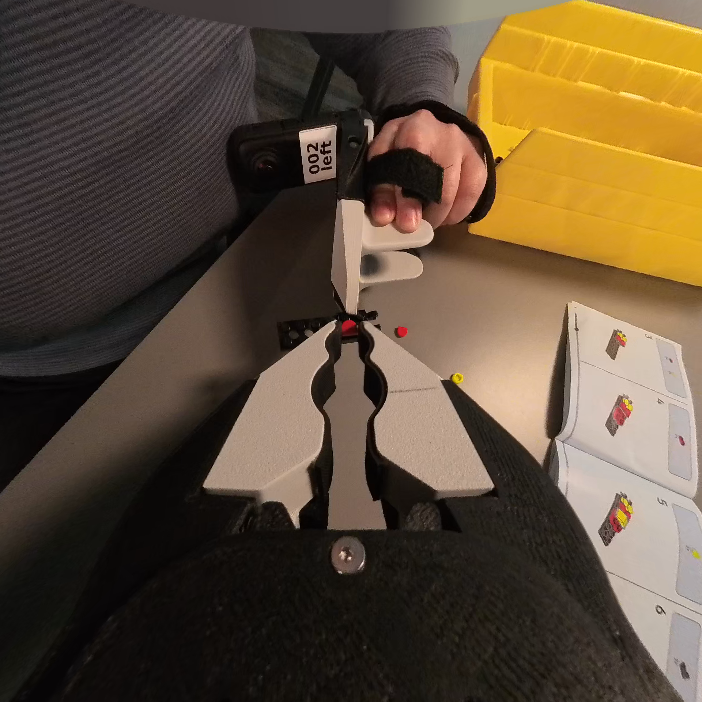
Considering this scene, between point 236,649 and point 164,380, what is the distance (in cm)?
20.2

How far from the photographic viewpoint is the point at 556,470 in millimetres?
203

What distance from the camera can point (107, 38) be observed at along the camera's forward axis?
0.471ft

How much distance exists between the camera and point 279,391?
0.09 meters

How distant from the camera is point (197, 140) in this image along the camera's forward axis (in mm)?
199

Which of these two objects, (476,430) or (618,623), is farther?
(476,430)

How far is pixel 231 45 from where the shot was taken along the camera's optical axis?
0.639 ft

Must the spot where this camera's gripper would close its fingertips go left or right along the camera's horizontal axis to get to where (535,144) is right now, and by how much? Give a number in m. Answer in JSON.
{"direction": "right", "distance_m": 0.123}

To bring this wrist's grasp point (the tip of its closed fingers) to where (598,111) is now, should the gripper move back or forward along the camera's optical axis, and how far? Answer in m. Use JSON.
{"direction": "forward", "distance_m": 0.176}

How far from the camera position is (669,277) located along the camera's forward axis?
288 millimetres

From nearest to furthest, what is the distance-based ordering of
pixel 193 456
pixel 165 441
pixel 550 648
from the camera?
1. pixel 550 648
2. pixel 193 456
3. pixel 165 441

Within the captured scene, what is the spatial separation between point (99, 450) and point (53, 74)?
198 mm

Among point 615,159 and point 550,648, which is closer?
point 550,648

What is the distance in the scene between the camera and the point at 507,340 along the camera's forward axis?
247 mm

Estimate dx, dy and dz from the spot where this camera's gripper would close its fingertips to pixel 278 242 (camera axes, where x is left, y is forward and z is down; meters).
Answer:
(0.064, 0.106, -0.082)

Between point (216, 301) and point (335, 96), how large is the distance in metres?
1.77

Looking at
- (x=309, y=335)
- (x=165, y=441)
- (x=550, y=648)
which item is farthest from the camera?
(x=165, y=441)

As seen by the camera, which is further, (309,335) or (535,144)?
(535,144)

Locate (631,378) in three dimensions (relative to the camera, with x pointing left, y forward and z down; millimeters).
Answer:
(-225, 236, 22)

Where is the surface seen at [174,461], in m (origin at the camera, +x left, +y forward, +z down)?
(0.042, 0.070, 0.026)

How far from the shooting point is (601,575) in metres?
0.05

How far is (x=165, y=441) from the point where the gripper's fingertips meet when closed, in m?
0.14

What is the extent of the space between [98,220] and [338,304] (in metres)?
0.16

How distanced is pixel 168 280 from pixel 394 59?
0.28m

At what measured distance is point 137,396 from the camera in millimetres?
199

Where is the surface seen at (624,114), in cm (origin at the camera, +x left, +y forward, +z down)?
(-30.4, 32.7, -26.2)

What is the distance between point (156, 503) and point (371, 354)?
7.4cm
